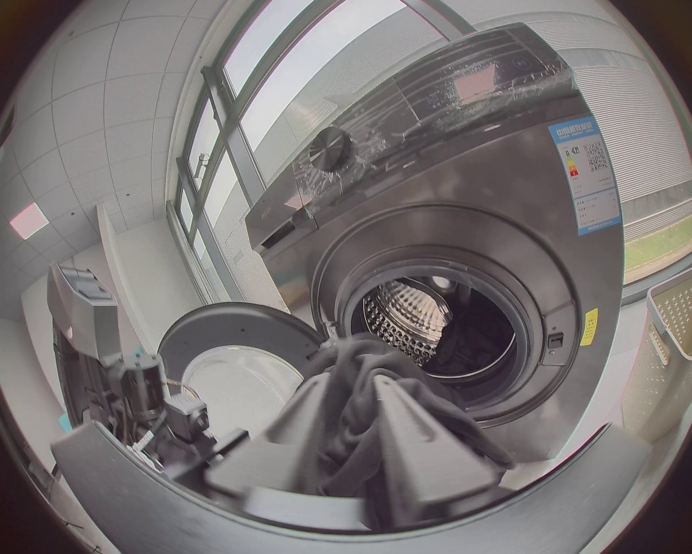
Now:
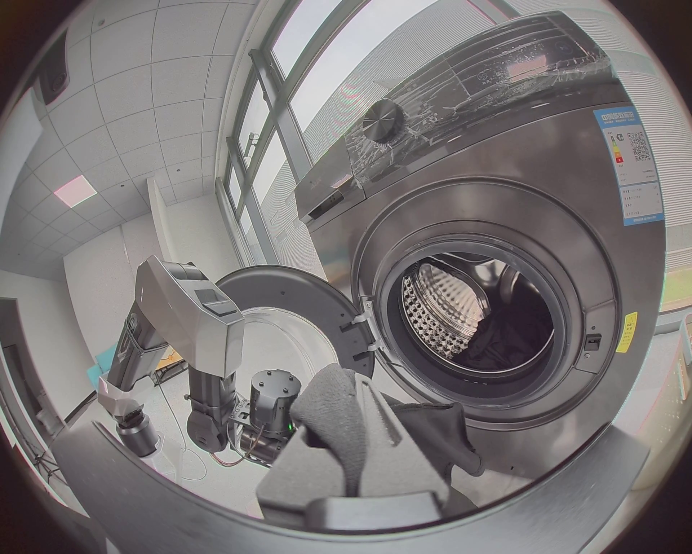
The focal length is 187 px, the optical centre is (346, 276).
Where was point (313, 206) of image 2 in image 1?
[265, 236]
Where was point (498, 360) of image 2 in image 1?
[467, 363]
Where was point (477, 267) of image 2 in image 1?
[434, 277]
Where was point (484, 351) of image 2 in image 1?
[452, 356]
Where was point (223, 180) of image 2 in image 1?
[174, 203]
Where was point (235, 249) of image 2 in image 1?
[190, 274]
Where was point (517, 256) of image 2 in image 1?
[471, 275]
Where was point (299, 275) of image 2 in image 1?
[258, 310]
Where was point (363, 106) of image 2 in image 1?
[315, 124]
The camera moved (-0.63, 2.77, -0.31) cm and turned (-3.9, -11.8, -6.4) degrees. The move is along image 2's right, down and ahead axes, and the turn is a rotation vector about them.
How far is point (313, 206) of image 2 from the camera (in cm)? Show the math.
In image 1: (265, 236)
Lens distortion: small
Without the rotation = (265, 236) rotated by (3.9, 11.8, 6.4) degrees = (312, 219)
Shift in y = 219 - 206 = 13 px
Pixels from centre = 219 - 276 = -57 px
Depth = (focal length * move down - pixels from centre * move ahead) / shift = (187 * 2.77 - (-57) * (-0.31)) / 13 = (517.99 - 17.67) / 13 = 500.32 / 13 = 38.5 cm
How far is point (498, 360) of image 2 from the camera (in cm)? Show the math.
In image 1: (467, 363)
Lens distortion: too large to triangulate
Depth ~ 32.1 cm
